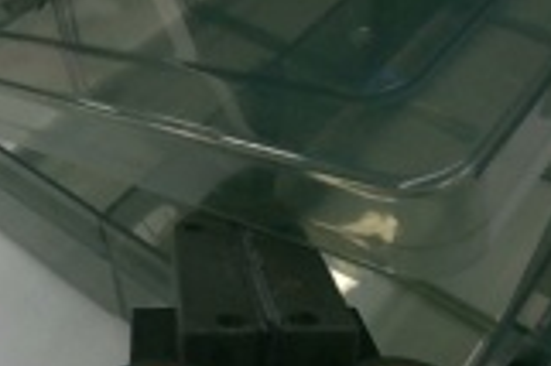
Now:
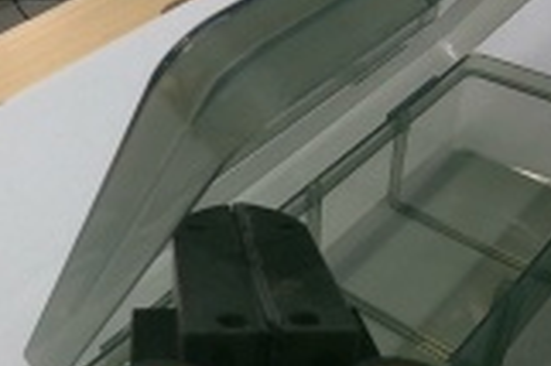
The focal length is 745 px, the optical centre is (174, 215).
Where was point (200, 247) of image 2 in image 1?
on the gripper
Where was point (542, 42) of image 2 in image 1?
out of view
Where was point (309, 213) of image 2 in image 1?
out of view
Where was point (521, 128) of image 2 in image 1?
out of view
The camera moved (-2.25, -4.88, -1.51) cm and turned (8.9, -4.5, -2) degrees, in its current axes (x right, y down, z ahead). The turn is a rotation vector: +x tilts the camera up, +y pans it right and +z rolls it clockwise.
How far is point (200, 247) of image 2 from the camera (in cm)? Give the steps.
In image 1: it moves with the camera, so can't triangulate
Depth by eye ≈ 10.0 cm
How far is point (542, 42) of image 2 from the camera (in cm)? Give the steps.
In image 1: out of view, so can't triangulate
Depth by eye ≈ 34.9 cm
